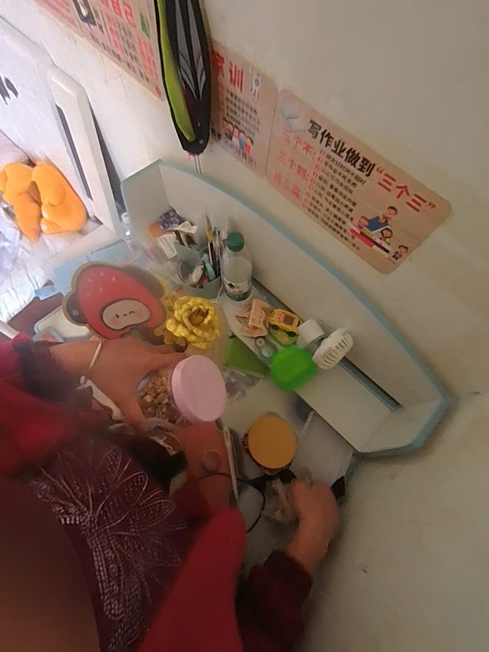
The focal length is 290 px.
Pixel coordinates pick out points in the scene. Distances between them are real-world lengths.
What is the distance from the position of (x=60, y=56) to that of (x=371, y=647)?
4.040ft

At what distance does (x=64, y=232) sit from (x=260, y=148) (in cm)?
99.1

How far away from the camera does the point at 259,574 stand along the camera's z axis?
0.41 metres

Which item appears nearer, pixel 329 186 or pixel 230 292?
pixel 329 186

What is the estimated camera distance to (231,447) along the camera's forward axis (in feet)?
2.12

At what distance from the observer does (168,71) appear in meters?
0.41

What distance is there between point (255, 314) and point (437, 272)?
0.35 metres

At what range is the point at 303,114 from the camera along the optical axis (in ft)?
1.14

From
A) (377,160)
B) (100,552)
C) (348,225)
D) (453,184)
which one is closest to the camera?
(100,552)

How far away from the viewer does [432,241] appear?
341 millimetres

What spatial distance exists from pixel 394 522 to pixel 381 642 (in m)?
0.14

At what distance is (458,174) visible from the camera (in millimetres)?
282

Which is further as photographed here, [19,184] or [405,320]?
[19,184]

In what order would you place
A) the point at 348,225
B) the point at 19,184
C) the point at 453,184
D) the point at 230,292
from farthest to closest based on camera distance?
the point at 19,184 > the point at 230,292 > the point at 348,225 > the point at 453,184

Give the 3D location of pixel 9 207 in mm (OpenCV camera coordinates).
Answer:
(-896, -452, 1097)

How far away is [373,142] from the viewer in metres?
0.32

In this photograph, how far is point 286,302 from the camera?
2.154 feet

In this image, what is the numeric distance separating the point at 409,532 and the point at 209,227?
0.53 metres

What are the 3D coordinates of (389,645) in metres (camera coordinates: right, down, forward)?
(0.144, 0.318, 0.286)

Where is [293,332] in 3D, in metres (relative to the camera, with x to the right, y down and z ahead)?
(0.111, 0.016, 0.652)

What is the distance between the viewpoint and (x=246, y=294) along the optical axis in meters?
0.65

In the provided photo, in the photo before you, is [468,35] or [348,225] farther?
[348,225]

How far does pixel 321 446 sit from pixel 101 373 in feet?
1.68
